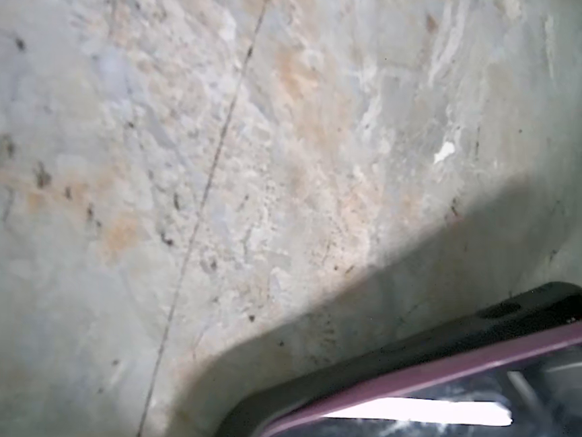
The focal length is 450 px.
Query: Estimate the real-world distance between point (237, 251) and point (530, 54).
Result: 14.3 cm
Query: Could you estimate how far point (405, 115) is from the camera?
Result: 13.2 cm
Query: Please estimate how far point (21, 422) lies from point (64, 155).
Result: 4.0 cm
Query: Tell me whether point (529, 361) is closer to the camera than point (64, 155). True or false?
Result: false
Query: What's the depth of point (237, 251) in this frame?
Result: 9.4 cm
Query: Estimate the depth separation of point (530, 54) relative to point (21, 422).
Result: 11.6 cm
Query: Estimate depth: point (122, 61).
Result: 7.9 cm
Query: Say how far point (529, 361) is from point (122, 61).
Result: 10.6 cm
